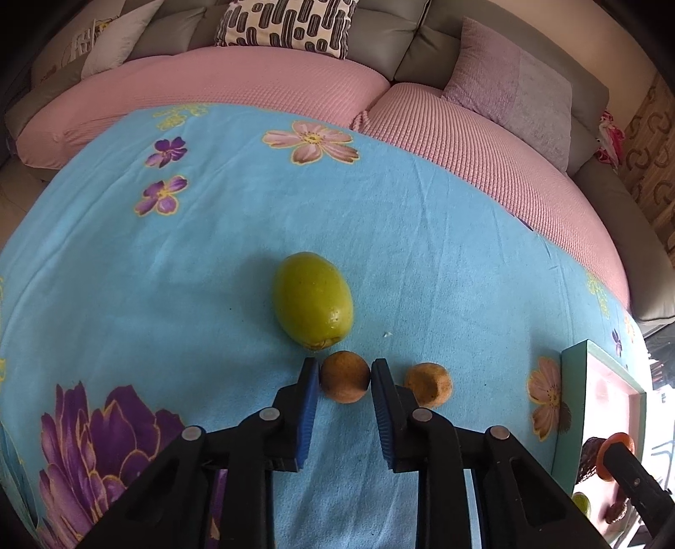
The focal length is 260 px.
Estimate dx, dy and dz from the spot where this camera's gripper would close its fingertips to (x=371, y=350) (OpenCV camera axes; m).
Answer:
(0.016, -0.006, 0.009)

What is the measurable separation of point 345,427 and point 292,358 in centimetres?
4.4

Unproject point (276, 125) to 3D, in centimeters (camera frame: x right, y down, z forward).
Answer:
(-6.5, -17.0, 20.9)

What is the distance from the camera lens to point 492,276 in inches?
7.43

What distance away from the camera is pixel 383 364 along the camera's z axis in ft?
0.364

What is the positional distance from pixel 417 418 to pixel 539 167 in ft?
1.928

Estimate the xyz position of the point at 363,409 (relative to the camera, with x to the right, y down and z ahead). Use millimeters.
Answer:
(11, 57, 123)

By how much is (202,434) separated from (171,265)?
10.7cm

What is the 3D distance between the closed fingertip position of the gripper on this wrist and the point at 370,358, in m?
0.017

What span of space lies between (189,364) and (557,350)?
28.3 centimetres

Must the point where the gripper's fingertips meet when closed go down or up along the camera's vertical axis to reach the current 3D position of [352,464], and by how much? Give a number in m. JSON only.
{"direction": "down", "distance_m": 0.047}

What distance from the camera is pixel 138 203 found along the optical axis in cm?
13.8

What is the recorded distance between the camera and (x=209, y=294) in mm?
129

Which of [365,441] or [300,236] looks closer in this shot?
[365,441]

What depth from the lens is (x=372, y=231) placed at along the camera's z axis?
175mm

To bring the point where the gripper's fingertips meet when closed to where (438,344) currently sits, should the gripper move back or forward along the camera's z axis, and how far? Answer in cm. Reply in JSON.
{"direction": "forward", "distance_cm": 2.0}

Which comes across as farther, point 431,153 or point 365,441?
point 431,153

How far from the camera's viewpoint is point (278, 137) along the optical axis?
7.88 inches

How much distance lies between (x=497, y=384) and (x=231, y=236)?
0.654 ft

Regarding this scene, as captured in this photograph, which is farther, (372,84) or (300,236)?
(372,84)

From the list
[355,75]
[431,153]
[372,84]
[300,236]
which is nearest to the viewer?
[300,236]

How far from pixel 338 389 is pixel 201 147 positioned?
8.74 inches

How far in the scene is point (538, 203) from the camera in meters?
0.301

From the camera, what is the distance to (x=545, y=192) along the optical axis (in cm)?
32.2

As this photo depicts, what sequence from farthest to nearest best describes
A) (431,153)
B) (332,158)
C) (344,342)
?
(431,153), (332,158), (344,342)

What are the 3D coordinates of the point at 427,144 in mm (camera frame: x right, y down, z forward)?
(119, -213, 299)

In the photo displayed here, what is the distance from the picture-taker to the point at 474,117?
0.406m
